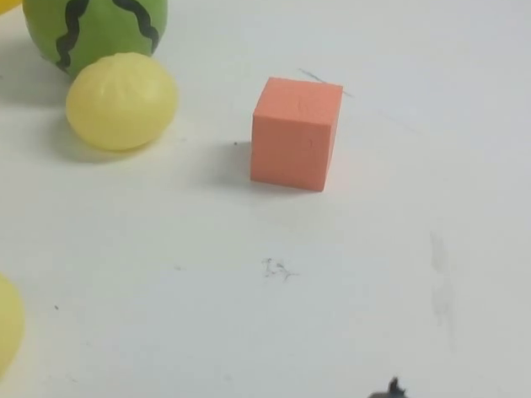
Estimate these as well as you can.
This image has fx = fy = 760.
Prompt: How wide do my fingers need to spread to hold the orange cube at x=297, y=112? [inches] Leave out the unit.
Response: 1.4

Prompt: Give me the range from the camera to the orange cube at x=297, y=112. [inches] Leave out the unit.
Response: 12.7

